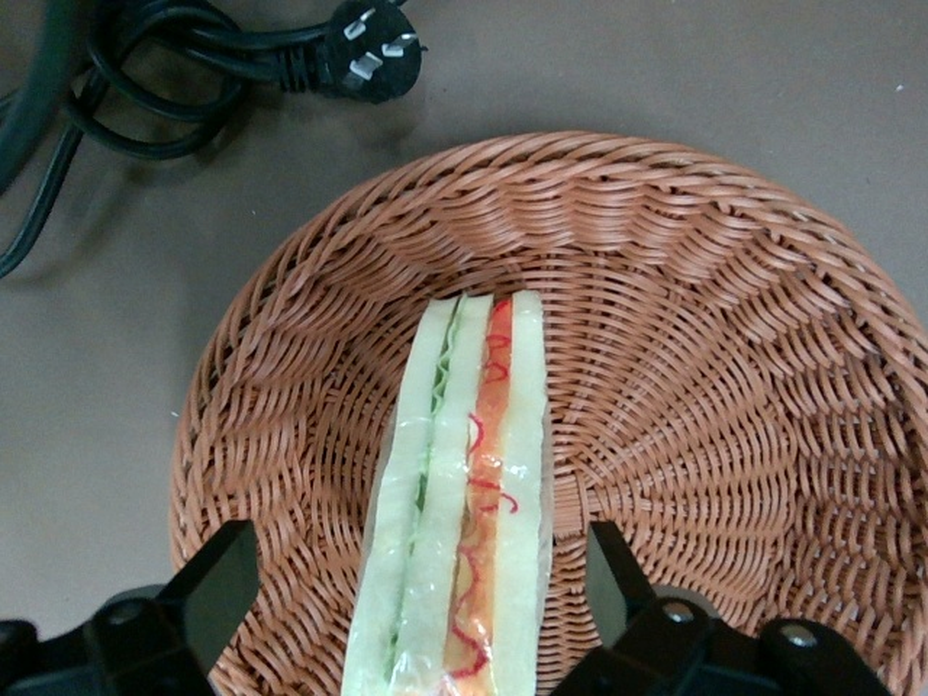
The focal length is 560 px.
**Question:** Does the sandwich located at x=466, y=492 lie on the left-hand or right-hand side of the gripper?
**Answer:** Right.

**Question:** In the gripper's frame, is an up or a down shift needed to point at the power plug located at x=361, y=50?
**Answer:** Up.

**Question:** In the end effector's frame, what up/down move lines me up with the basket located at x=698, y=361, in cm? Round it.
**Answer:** 4 cm up.

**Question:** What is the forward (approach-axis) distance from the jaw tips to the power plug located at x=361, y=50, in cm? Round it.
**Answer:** 7 cm.

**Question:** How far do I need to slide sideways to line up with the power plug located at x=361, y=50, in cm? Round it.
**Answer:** 3 cm left.

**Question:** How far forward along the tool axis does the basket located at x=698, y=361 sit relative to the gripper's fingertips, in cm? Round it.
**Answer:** 8 cm.

